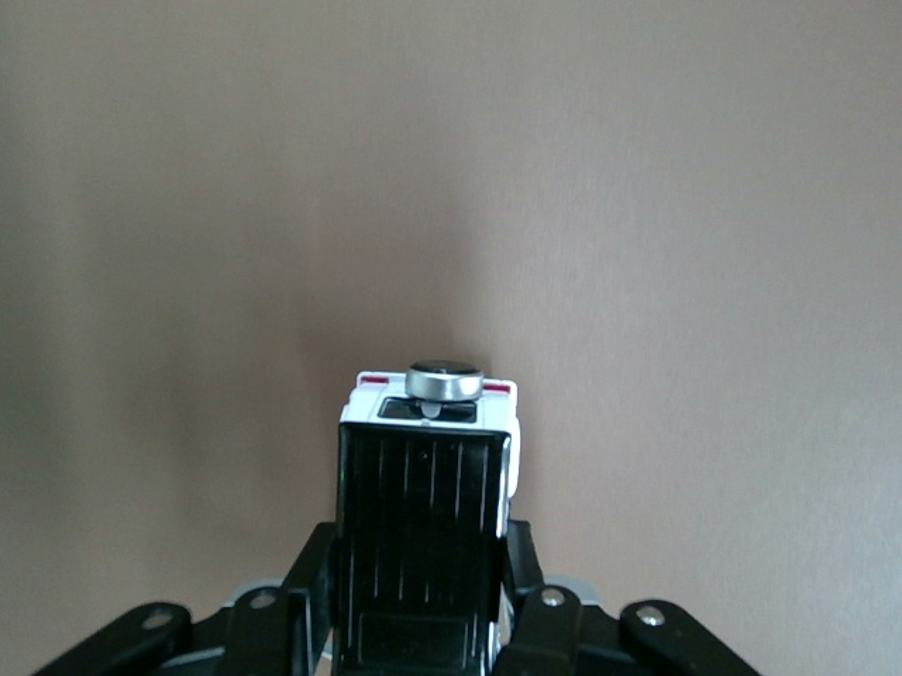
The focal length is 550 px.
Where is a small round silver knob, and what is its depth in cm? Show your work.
Position in the image: (433, 380)
Endpoints: (406, 381), (482, 381)
Size in the image = 482 - 406 = 76 px
True size: about 2.0 cm
Depth = focal length * true size / size in the image = 550 * 2.0 / 76 = 14.5 cm
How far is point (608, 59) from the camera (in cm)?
17.7
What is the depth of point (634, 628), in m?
0.10
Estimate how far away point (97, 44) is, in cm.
17.9
